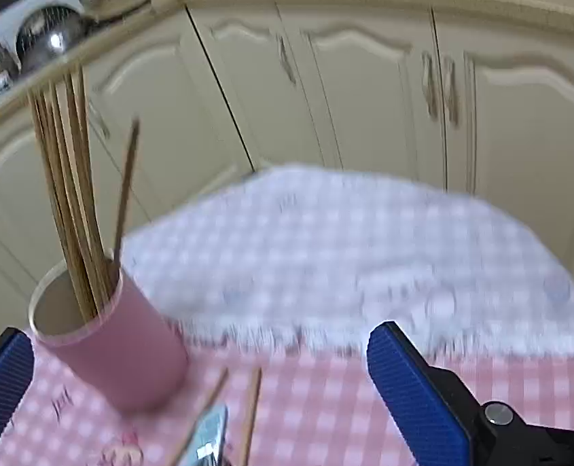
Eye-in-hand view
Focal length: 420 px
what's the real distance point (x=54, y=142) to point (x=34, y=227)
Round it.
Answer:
100 cm.
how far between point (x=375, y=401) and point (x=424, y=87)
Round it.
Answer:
63 cm.
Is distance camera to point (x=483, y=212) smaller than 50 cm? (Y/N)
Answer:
Y.
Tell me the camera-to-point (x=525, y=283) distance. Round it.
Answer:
29 cm.
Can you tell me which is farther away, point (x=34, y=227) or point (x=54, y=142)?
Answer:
Point (x=34, y=227).
